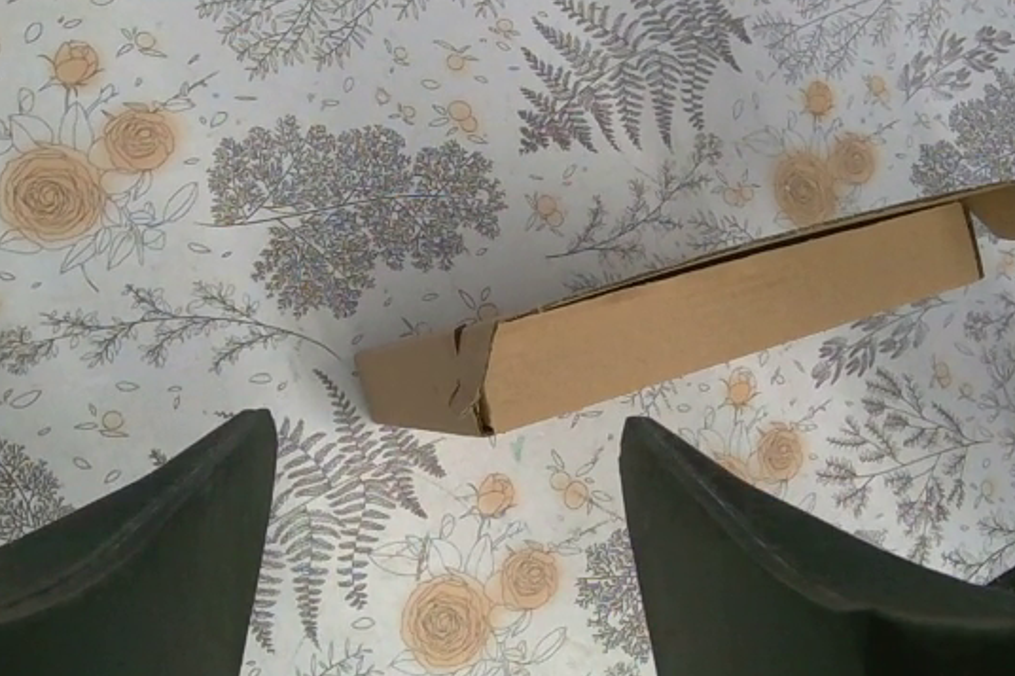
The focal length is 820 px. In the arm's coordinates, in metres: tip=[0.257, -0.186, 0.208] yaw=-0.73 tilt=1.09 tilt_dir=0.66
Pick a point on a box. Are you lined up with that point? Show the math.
Box: at (480, 377)
Going straight down, the gripper lands at: (307, 459)
Error right in the picture ≈ 0.022 m
Error up in the picture ≈ 0.016 m
Picture right, in the arm's axes = (cos(yaw), sin(yaw)) = (cos(-0.73), sin(-0.73)) = (0.745, -0.667)
Picture up, in the arm's axes = (-sin(yaw), cos(yaw)) = (0.667, 0.745)
Move = error right × picture right + error up × picture up = 0.022 × (0.745, -0.667) + 0.016 × (0.667, 0.745) = (0.027, -0.003) m
Target = tip + move = (0.257, -0.186) + (0.027, -0.003) = (0.284, -0.189) m
Distance to move = √(0.027² + (-0.003)²) = 0.027 m
Lined up (within 0.02 m)? 0.027 ≥ 0.02, so no
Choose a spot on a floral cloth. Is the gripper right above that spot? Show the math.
Floral cloth: at (133, 131)
Going straight down, the gripper lands at: (307, 459)
Error right in the picture ≈ -0.077 m
Error up in the picture ≈ 0.132 m
Picture right, in the arm's axes = (cos(yaw), sin(yaw)) = (cos(-0.73), sin(-0.73)) = (0.745, -0.667)
Picture up, in the arm's axes = (-sin(yaw), cos(yaw)) = (0.667, 0.745)
Move = error right × picture right + error up × picture up = -0.077 × (0.745, -0.667) + 0.132 × (0.667, 0.745) = (0.031, 0.150) m
Target = tip + move = (0.257, -0.186) + (0.031, 0.150) = (0.288, -0.036) m
Distance to move = √(0.031² + 0.150²) = 0.153 m
Lined up (within 0.02 m)? 0.153 ≥ 0.02, so no
